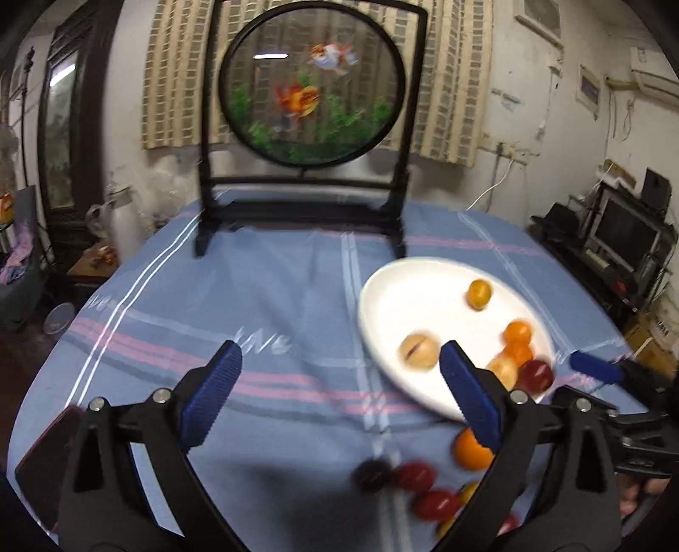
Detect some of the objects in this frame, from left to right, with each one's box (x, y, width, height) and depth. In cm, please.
1. round goldfish decorative screen: [219, 1, 186, 167]; 32.5 cm
2. dark red fruit: [351, 459, 42, 34]; 13.7 cm
3. white oval plate: [359, 257, 196, 164]; 32.5 cm
4. dark red fruit: [394, 461, 43, 33]; 13.5 cm
5. beige round fruit: [399, 332, 42, 39]; 22.4 cm
6. orange fruit: [452, 428, 42, 43]; 14.3 cm
7. beige round fruit: [466, 279, 27, 32]; 31.1 cm
8. beige round fruit: [486, 353, 33, 37]; 20.1 cm
9. orange fruit: [502, 319, 30, 25]; 25.1 cm
10. orange fruit: [502, 341, 32, 27]; 21.7 cm
11. dark red fruit: [514, 359, 40, 38]; 17.5 cm

